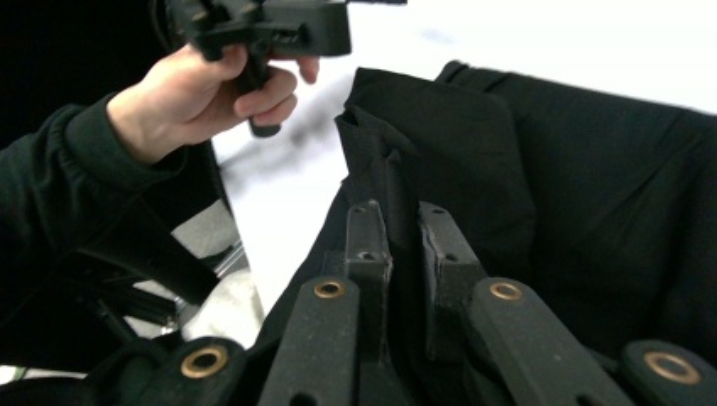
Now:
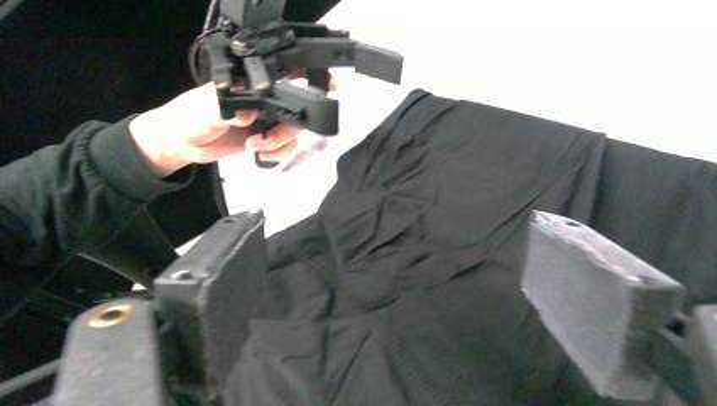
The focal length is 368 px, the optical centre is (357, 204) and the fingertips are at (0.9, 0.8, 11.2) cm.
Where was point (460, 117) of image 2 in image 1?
[515, 91]
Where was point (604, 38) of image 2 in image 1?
out of view
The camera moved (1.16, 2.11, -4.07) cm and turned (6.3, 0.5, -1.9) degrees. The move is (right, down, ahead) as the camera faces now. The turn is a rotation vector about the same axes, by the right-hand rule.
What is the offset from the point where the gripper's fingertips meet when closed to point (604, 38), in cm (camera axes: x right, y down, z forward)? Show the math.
Same point in image 1: out of view, so can't triangulate
Depth ≈ 21.8 cm
Right of the camera ≈ 14.8 cm
Down from the camera ≈ -10.0 cm
Offset = (right, down, depth) - fingertips = (14.8, -10.0, 21.8) - (0.9, 0.8, 11.2) = (13.9, -10.8, 10.6) cm
If I closed now, would that point be between the fingertips? no
